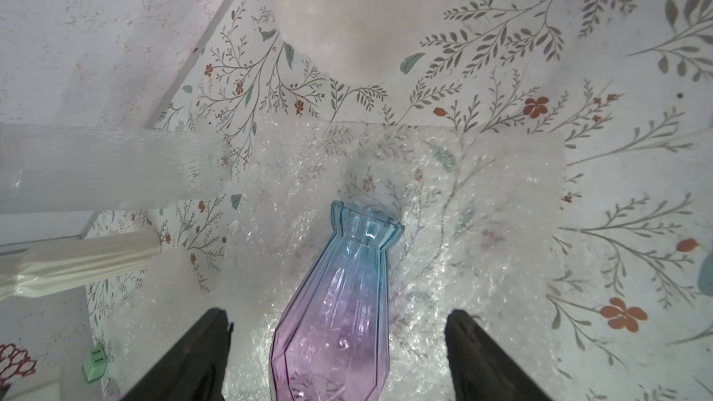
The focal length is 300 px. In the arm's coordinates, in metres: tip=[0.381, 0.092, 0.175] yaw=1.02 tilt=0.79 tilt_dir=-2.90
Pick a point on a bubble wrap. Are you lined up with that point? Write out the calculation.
Bubble wrap: pixel (473, 190)
Going straight down, the gripper lands at: (462, 243)
Error right in the picture ~ 0.008 m
Error up in the picture ~ 0.038 m
Picture right, in the arm's axes = (cos(yaw), sin(yaw)) = (cos(1.02), sin(1.02)) = (0.523, 0.852)
Picture up, in the arm's axes = (-sin(yaw), cos(yaw)) = (-0.852, 0.523)
Move = error right * picture right + error up * picture up = 0.008 * (0.523, 0.852) + 0.038 * (-0.852, 0.523) = (-0.028, 0.027) m
Goal = tip + move = (0.381, 0.092) + (-0.028, 0.027) = (0.353, 0.119) m
Length of the move = sqrt((-0.028)**2 + 0.027**2) = 0.039 m
Lined up (within 0.02 m)? 0.039 >= 0.02, so no
